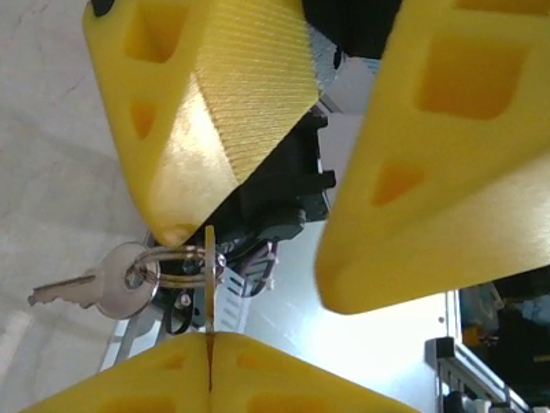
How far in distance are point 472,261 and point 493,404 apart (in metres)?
0.976

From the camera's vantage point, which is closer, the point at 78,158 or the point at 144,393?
the point at 144,393

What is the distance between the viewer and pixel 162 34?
0.084 metres

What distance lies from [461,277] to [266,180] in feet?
1.111

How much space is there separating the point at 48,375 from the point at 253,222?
0.179m

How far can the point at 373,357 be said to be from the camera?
686 millimetres

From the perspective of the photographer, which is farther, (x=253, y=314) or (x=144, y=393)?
(x=253, y=314)

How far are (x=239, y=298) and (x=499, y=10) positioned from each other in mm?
468

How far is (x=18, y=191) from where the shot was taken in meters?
0.365

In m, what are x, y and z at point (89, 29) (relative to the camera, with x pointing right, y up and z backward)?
(-0.030, 0.029, -0.084)

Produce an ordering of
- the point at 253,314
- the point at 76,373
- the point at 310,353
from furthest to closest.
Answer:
the point at 310,353, the point at 253,314, the point at 76,373

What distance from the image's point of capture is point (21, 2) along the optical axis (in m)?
0.405

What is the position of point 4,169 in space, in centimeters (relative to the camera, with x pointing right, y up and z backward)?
(-19.1, 2.5, -36.0)

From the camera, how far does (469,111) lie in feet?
0.222

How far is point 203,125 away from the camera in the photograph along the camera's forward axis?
8.3 centimetres

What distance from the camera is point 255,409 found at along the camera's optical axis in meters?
0.072

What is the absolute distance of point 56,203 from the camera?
1.270ft

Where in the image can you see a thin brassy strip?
(211, 247)
